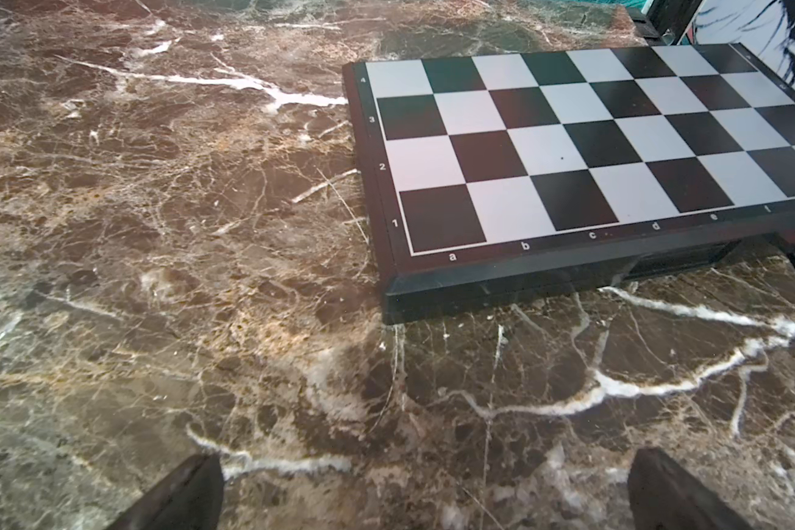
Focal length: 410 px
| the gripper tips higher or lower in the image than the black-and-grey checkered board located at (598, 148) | lower |
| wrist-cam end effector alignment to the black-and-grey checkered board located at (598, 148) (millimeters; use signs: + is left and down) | [-94, -31] |
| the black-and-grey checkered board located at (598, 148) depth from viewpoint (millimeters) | 217 |
